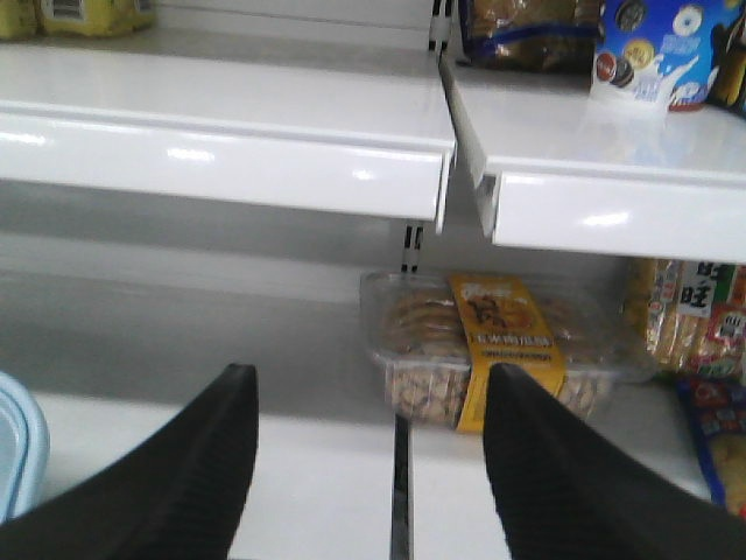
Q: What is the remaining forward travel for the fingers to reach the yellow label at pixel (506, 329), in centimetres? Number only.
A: 31.8
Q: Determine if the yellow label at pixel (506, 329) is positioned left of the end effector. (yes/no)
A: no
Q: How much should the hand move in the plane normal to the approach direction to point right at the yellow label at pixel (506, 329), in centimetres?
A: right 11.5 / down 15.2
